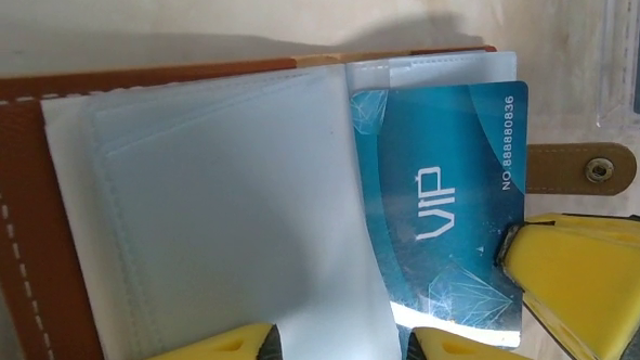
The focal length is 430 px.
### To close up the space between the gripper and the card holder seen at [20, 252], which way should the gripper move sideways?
left

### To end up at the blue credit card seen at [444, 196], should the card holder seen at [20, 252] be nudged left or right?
right

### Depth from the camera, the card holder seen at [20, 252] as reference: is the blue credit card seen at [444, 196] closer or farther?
farther

